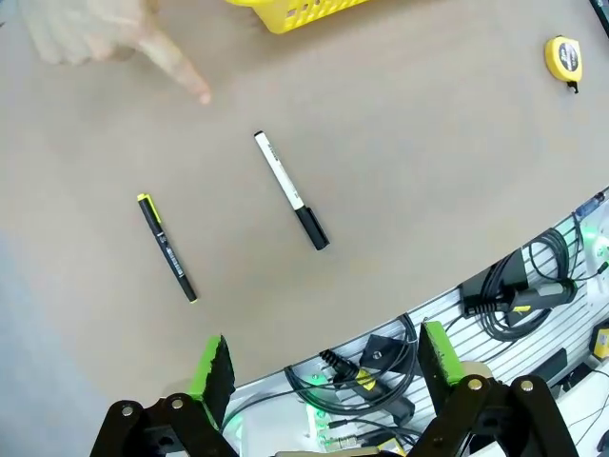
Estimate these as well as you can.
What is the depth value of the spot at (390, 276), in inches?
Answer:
15.1
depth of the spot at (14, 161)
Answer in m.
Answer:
0.325
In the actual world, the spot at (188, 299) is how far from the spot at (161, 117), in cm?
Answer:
20.3
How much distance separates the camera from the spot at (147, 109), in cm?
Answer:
32.6
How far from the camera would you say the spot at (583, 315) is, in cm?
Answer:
59.5
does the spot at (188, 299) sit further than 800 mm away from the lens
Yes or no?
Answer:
No
